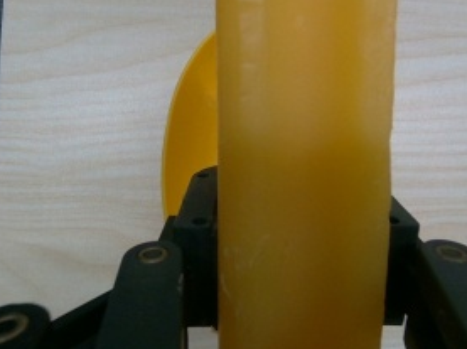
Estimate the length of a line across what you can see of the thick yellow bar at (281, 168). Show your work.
Physical size ≈ 3.1 cm
Edge pixels: (220, 168), (388, 168)
Size in the image = 388 - 220 = 168 px
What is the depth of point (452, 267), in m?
0.07
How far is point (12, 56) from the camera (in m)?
0.19
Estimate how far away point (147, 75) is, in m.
0.19
